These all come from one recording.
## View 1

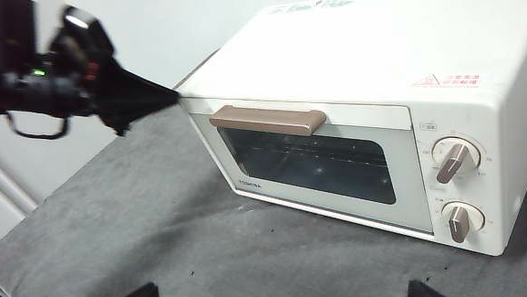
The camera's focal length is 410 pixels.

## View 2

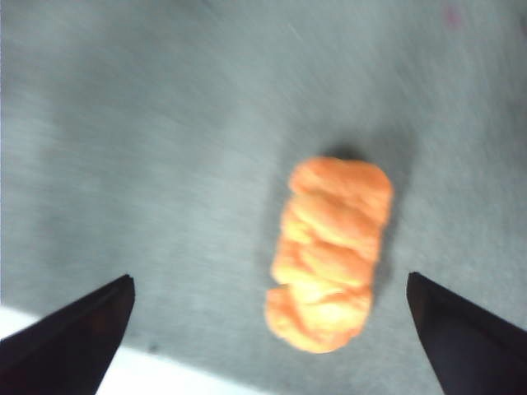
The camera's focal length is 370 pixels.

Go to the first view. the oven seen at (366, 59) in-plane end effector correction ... Right by 3 inches, up by 2 inches.
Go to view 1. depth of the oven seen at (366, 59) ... 15 inches.
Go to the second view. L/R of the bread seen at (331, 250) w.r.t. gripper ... Right.
